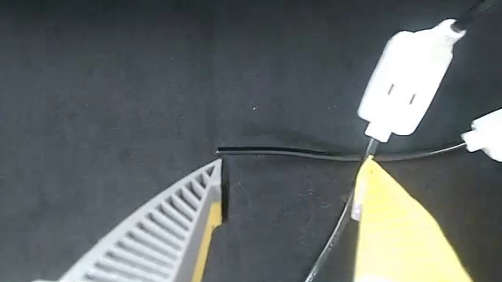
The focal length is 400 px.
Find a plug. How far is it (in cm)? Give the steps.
Location: (415, 60)
Edges: (377, 139), (430, 29)
Size in pixels = √((430 − 377)² + (139 − 29)²) = 122 px
True size ≈ 6.0 cm
Depth = focal length × true size / size in pixels = 400 × 6.0 / 122 = 19.7 cm
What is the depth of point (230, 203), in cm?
22.3
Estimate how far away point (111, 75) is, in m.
0.230
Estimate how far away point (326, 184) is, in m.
0.217
